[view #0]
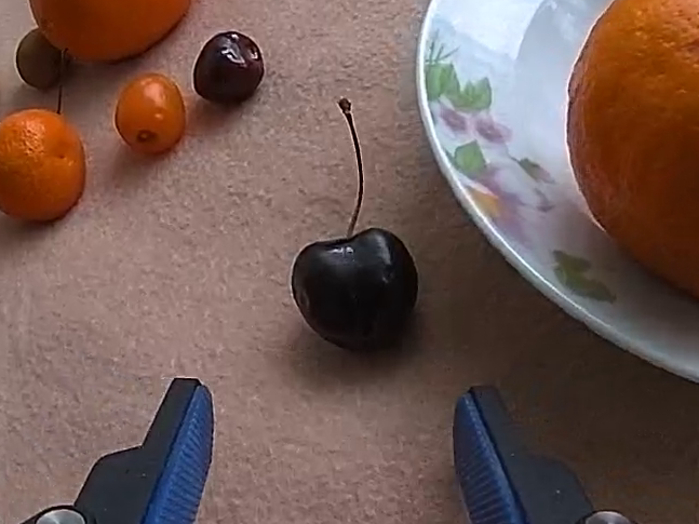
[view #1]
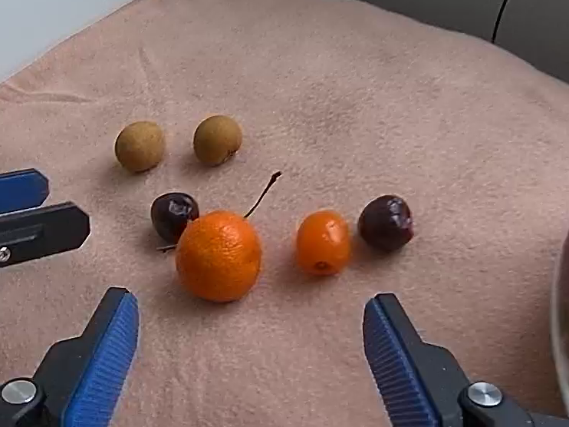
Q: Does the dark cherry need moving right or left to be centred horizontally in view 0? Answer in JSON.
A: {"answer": "right"}
